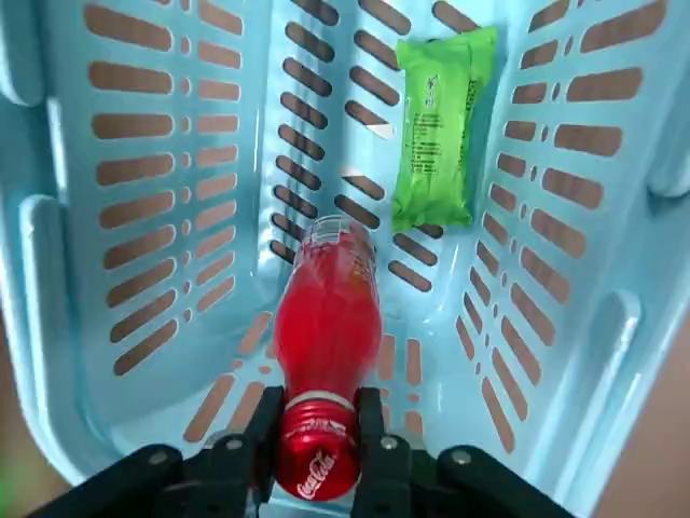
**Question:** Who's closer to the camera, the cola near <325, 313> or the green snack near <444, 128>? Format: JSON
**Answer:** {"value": "cola"}

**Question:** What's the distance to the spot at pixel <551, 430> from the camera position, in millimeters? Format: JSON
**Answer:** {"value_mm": 161}

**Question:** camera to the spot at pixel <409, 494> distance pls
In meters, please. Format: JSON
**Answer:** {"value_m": 0.082}

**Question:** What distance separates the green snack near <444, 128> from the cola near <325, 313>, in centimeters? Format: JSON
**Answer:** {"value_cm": 14.8}

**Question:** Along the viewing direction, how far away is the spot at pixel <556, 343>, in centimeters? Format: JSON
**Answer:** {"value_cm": 16.5}

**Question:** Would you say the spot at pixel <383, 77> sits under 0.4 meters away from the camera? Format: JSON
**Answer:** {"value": true}

